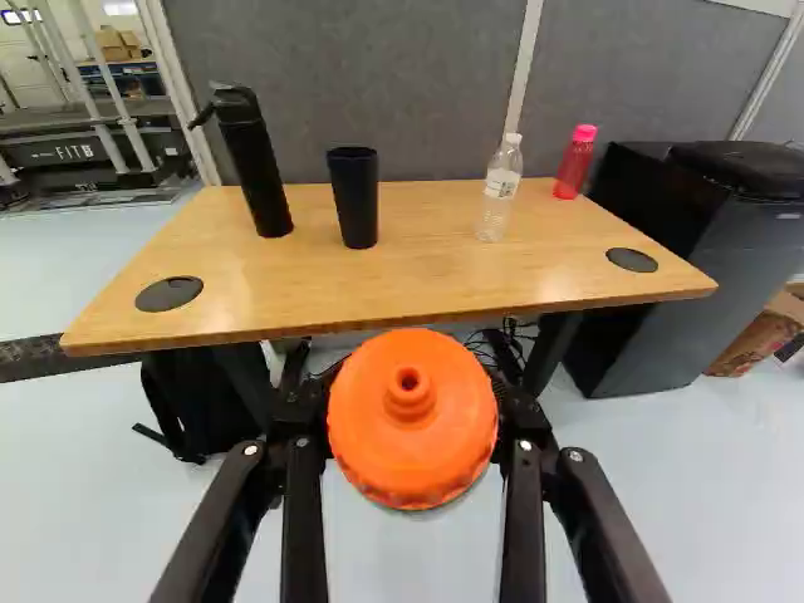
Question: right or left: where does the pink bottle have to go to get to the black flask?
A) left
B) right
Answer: A) left

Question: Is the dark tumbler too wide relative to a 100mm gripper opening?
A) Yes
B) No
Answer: B) No

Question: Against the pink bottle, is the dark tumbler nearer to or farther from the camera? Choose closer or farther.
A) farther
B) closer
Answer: B) closer

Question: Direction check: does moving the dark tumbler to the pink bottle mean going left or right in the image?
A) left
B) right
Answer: B) right

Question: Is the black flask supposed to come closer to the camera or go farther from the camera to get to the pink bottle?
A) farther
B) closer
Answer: A) farther

